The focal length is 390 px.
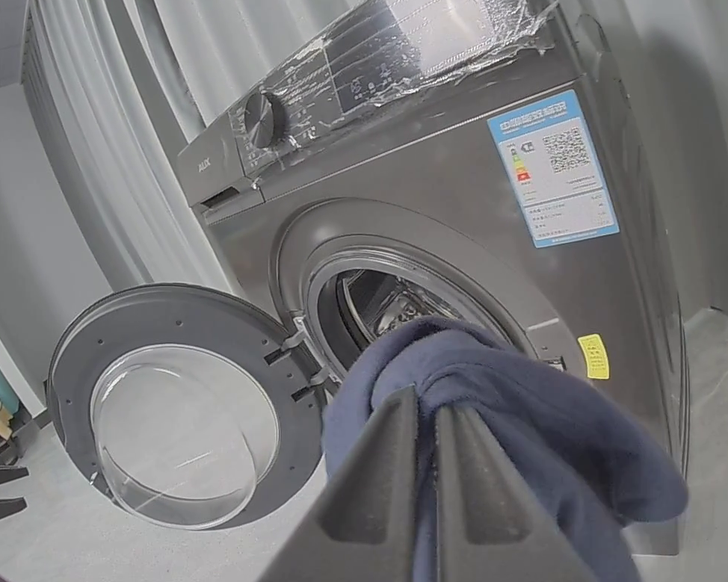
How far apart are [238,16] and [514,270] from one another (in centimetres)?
116.4

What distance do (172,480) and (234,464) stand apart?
0.118 metres

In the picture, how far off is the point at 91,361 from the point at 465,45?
0.646 m

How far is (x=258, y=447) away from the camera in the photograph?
638mm

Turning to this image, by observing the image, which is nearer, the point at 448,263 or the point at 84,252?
the point at 448,263

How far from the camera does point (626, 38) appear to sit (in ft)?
1.741

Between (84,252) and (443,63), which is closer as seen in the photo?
(443,63)

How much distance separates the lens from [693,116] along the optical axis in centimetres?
52.7

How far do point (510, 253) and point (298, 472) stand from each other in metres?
0.555

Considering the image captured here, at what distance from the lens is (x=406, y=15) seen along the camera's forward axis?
234mm

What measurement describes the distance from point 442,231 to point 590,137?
15.6 cm

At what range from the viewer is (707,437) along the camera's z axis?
1.875 ft

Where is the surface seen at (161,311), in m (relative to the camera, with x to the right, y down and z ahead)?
(-0.291, 0.040, 0.549)

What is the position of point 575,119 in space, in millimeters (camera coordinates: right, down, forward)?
(139, -108, 213)

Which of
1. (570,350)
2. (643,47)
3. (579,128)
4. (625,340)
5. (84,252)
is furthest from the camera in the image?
(84,252)

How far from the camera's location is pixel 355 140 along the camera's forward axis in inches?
12.97

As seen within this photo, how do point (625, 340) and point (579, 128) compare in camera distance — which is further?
point (625, 340)

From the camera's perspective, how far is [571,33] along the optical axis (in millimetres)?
194

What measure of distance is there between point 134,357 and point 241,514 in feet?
1.072

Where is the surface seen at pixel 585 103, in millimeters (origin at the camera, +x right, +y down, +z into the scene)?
(144, -117, 205)

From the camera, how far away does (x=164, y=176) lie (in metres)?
1.461

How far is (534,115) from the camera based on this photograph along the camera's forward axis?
8.95 inches

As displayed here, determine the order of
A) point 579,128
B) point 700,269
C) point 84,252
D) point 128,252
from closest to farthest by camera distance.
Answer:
1. point 579,128
2. point 700,269
3. point 128,252
4. point 84,252
